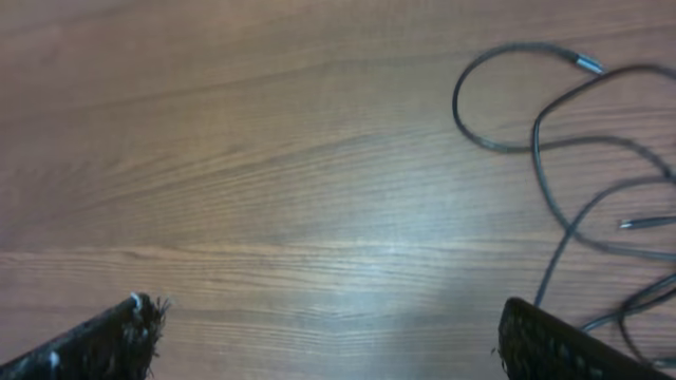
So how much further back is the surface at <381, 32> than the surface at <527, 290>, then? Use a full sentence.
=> Seen from the camera, the surface at <381, 32> lies further off than the surface at <527, 290> by about 0.101m.
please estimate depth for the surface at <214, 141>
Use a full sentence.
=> The estimated depth of the surface at <214, 141> from the camera is 0.435m.
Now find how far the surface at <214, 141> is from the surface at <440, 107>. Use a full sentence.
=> As the crow flies, the surface at <440, 107> to the surface at <214, 141> is 0.277m.
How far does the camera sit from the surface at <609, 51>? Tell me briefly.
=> The depth at the surface at <609, 51> is 0.347m.
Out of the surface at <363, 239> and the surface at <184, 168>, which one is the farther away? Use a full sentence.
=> Checking the surface at <363, 239> against the surface at <184, 168>, the farther from the camera turns out to be the surface at <184, 168>.
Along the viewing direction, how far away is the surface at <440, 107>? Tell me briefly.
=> From the lens, the surface at <440, 107> is about 0.375m away.
